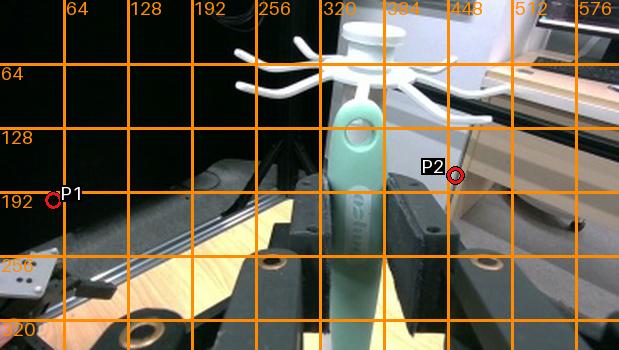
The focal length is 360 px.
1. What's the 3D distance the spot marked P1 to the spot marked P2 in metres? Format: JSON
{"answer_m": 1.56}
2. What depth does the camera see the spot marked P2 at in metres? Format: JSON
{"answer_m": 1.51}
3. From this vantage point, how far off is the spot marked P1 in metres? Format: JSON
{"answer_m": 1.34}
